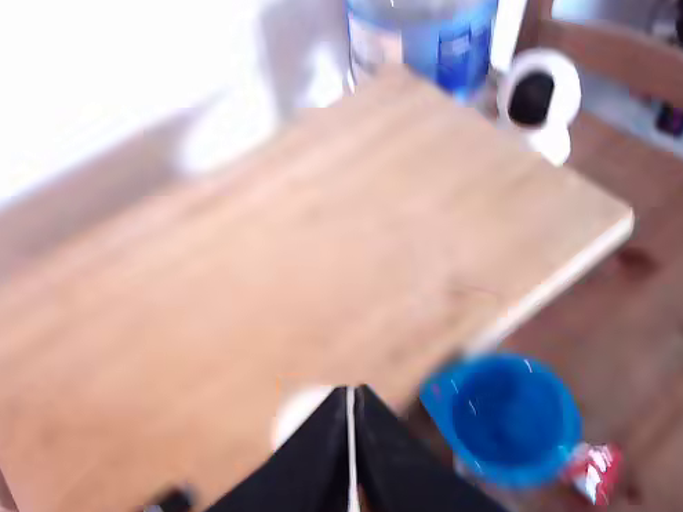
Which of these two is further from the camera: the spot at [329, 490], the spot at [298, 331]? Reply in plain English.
It's the spot at [298, 331].
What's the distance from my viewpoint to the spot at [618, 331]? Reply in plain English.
Maybe 566 millimeters.
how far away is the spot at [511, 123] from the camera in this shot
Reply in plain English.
It's roughly 672 millimeters from the lens.
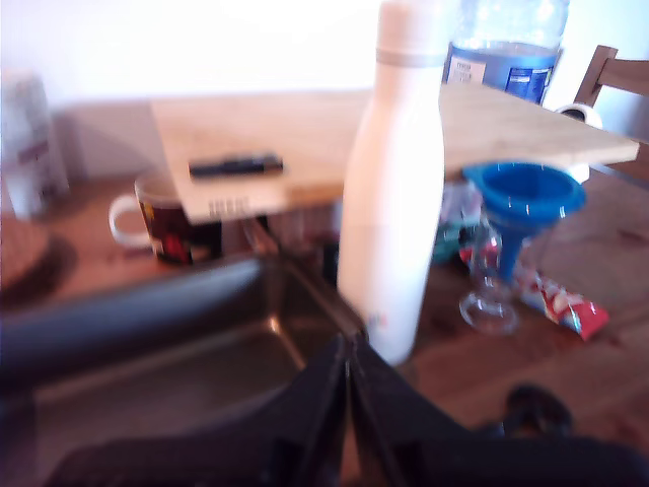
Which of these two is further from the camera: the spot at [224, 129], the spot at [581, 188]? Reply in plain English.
It's the spot at [224, 129].
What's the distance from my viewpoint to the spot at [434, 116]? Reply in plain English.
Maybe 288 millimeters.
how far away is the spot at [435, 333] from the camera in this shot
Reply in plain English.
It's roughly 439 millimeters from the lens.
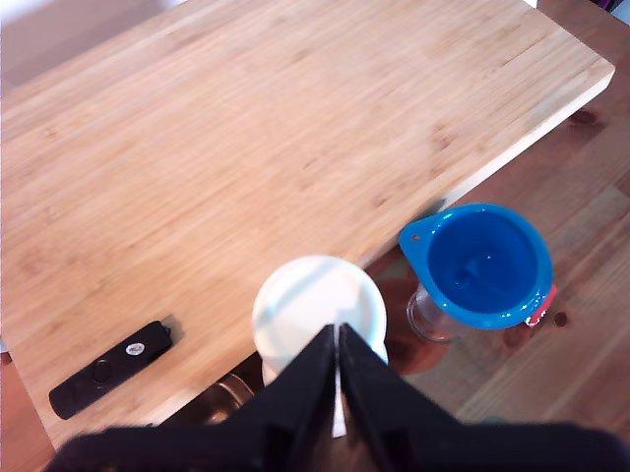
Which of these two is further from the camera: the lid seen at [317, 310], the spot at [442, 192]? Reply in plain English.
It's the spot at [442, 192].
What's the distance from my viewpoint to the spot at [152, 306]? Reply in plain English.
Maybe 273 millimeters.
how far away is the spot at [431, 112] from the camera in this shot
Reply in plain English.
It's roughly 333 millimeters from the lens.
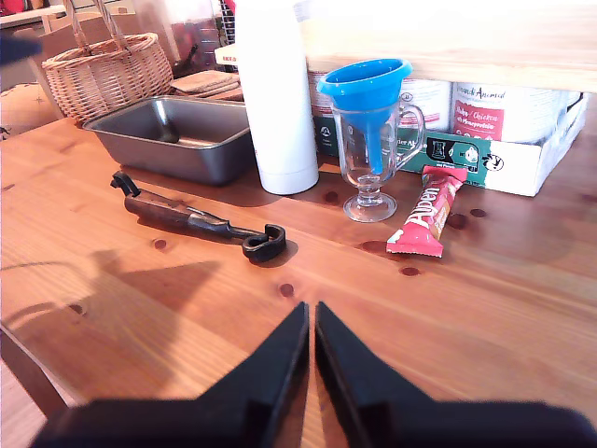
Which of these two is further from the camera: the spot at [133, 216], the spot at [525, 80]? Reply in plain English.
It's the spot at [133, 216].
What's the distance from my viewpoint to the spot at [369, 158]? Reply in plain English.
Maybe 400 millimeters.
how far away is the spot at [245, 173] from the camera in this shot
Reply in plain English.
It's roughly 565 millimeters from the lens.
